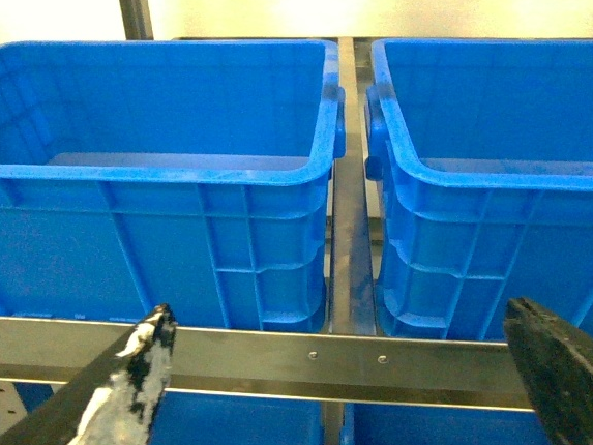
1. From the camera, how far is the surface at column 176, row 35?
approximately 107.7 centimetres
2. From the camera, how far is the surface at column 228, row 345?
approximately 34.3 centimetres
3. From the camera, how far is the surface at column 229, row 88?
approximately 53.0 centimetres
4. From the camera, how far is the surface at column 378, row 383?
approximately 36.3 centimetres
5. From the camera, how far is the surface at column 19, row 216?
approximately 28.6 centimetres
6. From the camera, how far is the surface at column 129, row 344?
approximately 8.1 centimetres
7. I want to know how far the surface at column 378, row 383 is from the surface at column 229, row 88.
approximately 38.7 centimetres
